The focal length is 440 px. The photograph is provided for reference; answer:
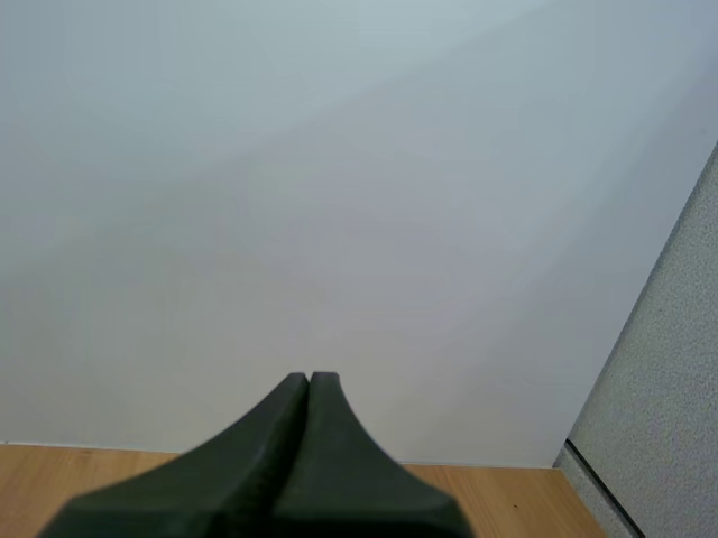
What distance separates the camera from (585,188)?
15.49 inches

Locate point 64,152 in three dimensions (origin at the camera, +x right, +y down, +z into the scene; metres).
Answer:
(-0.218, -0.088, 0.315)

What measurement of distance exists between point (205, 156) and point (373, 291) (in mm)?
183

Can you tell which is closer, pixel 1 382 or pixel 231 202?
pixel 231 202

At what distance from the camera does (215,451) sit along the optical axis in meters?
0.070

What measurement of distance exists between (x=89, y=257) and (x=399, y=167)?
26.3 centimetres

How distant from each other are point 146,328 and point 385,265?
0.722 ft

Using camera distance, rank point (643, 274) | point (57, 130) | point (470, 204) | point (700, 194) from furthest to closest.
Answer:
point (643, 274) → point (700, 194) → point (470, 204) → point (57, 130)

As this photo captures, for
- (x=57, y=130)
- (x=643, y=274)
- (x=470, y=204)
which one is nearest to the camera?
(x=57, y=130)

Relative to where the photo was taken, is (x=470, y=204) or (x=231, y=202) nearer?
(x=231, y=202)

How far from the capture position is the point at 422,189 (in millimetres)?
369

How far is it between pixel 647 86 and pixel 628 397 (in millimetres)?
313

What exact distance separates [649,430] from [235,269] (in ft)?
1.446

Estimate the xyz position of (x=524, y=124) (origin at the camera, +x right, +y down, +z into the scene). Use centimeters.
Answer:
(13.6, -12.4, 36.0)

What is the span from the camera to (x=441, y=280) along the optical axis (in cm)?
41.0

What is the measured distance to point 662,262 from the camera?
1.439 feet

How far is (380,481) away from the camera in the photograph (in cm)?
6.1

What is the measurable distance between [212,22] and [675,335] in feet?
1.600

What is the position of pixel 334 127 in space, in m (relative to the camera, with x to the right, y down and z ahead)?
(-0.021, -0.114, 0.338)

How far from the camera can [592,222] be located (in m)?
0.410

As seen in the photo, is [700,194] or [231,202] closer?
[231,202]

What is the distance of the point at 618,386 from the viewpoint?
1.567 ft

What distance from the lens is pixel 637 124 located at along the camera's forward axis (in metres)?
0.376
